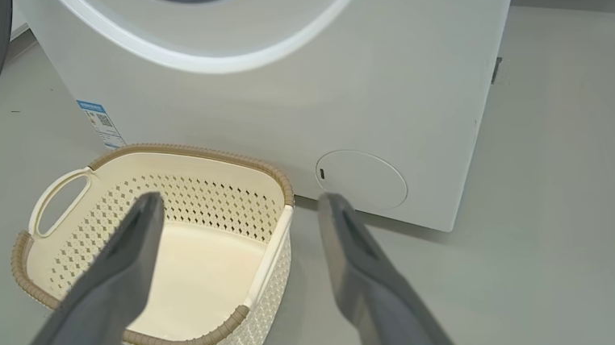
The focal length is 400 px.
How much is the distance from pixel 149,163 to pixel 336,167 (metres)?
0.226 metres
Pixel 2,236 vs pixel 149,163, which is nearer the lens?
pixel 149,163
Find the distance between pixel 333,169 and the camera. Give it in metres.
0.467 metres
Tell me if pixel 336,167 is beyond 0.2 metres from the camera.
yep
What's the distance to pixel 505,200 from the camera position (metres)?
0.517 metres
